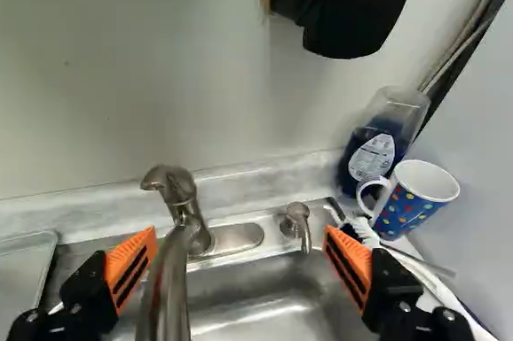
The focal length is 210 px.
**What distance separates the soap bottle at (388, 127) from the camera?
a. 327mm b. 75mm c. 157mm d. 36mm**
a. 327mm

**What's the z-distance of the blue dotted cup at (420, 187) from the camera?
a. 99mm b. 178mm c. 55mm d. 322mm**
d. 322mm

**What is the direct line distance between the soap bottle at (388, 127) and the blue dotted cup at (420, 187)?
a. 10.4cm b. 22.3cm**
a. 10.4cm

